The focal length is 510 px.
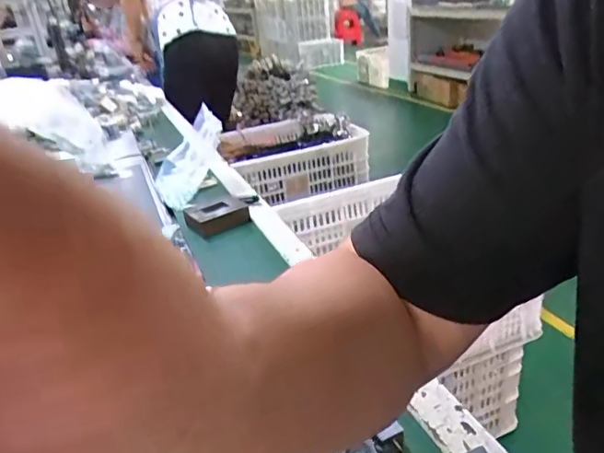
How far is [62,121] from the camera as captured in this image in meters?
1.044

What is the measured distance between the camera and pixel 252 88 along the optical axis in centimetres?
275.2

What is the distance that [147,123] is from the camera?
138.9 centimetres

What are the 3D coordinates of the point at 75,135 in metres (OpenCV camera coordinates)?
(-0.493, -0.197, 1.116)

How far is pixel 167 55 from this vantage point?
84.66 inches

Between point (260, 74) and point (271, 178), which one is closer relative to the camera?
point (271, 178)

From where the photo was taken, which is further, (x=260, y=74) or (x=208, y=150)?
(x=260, y=74)

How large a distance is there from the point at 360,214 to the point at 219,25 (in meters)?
1.417

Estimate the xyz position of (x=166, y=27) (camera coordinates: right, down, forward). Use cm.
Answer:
(-54.6, -80.2, 206.7)

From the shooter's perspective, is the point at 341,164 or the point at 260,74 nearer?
the point at 341,164

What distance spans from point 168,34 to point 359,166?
1083 millimetres

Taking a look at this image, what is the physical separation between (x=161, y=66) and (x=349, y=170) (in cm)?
105.6

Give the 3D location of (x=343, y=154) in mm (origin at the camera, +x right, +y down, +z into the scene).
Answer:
(125, -216, 1531)

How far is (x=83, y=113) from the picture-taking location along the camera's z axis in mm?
1053

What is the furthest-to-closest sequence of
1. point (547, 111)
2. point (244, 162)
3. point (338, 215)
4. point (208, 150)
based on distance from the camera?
point (244, 162), point (338, 215), point (208, 150), point (547, 111)

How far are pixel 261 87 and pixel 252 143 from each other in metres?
1.113

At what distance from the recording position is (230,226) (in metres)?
0.744

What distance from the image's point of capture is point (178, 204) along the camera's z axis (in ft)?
2.725

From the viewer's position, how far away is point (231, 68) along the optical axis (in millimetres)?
2298

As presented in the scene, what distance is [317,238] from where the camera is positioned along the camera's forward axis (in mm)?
1181

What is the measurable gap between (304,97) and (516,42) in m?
2.473

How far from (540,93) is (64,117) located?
991mm

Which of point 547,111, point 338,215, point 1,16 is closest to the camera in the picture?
point 547,111
